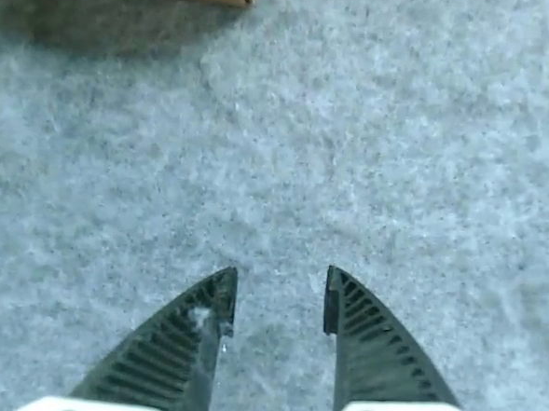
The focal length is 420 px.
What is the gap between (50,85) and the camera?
144 mm

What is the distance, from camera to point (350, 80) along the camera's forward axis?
0.144 m

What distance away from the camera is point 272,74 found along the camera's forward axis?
0.144 m

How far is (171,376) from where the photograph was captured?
0.087 meters

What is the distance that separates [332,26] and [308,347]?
108 millimetres

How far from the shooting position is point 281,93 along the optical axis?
0.143m

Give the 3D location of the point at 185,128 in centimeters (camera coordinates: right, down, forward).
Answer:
(-3.0, -2.6, 14.2)

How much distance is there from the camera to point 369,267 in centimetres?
13.6

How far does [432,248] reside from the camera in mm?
137

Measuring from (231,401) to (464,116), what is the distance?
120 mm

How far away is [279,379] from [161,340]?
0.051m

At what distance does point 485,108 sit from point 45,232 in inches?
5.97

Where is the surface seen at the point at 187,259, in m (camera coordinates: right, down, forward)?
(-0.028, 0.017, 0.136)

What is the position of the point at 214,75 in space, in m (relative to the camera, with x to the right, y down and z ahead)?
(-0.020, -0.045, 0.144)

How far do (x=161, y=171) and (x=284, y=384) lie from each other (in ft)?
0.258

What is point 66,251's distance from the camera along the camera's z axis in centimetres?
13.6

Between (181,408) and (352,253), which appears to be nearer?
(181,408)

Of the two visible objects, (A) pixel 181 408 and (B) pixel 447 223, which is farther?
(B) pixel 447 223

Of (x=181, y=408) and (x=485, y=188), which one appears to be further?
(x=485, y=188)

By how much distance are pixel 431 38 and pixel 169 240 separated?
0.113 m

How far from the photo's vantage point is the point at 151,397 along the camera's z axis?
81mm
